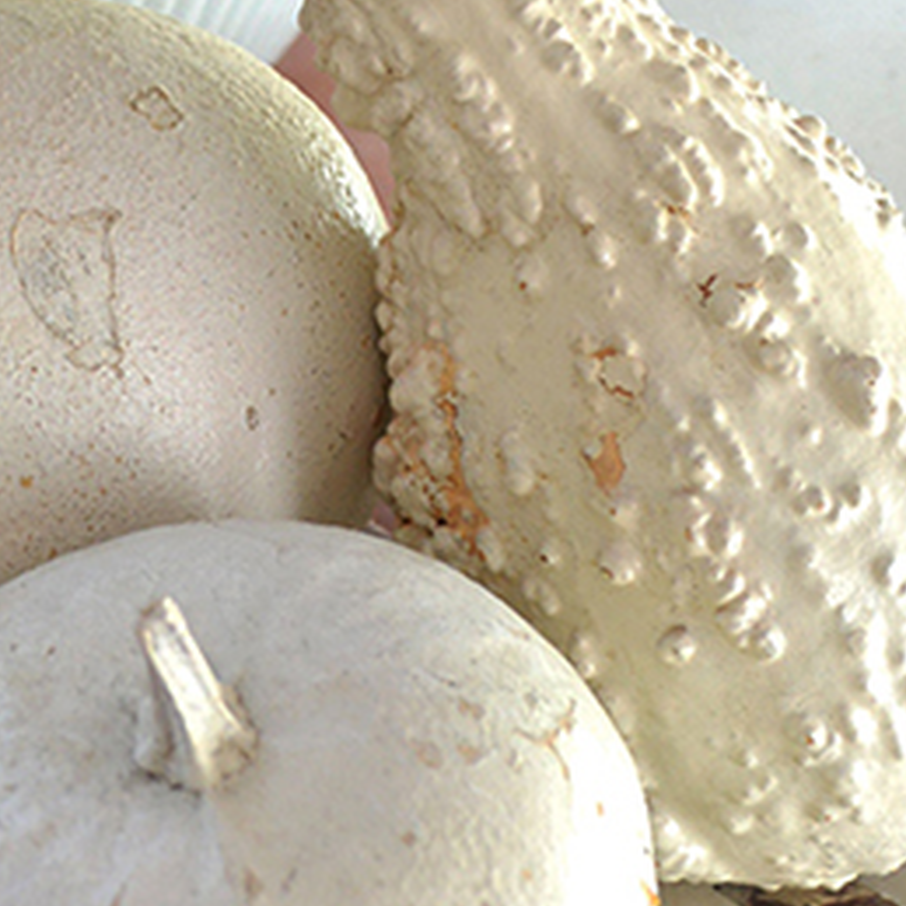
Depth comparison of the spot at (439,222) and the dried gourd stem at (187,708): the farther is the spot at (439,222).
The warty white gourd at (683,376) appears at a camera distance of 48.2 centimeters.
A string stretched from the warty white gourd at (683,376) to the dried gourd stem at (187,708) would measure 8.7 centimeters.
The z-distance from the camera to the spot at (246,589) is 46.2 centimeters.
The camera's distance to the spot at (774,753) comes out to 48.3 centimeters.
